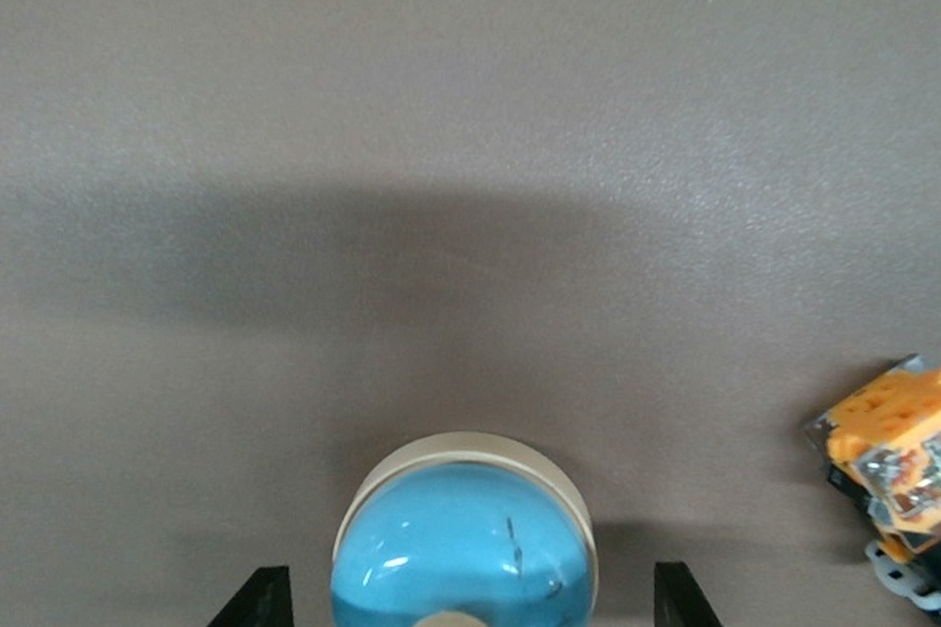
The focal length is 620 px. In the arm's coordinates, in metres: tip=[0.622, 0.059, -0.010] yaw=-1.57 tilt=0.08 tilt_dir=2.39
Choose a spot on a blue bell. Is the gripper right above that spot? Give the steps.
Blue bell: at (465, 580)
Going straight down, the gripper lands at: (472, 575)
Error right in the image ≈ 0.004 m
Error up in the image ≈ 0.022 m
Image right, in the arm's axes = (cos(yaw), sin(yaw)) = (cos(-1.57), sin(-1.57)) = (0.001, -1.000)
Image up, in the arm's axes = (-sin(yaw), cos(yaw)) = (1.000, 0.001)
Move = error right · image right + error up · image up = 0.004 · (0.001, -1.000) + 0.022 · (1.000, 0.001) = (0.022, -0.004) m
New position = tip + move = (0.622, 0.059) + (0.022, -0.004) = (0.644, 0.055) m
Length of the move = √(0.022² + (-0.004)²) = 0.022 m
Lined up (within 0.02 m)? 0.022 ≥ 0.02, so no
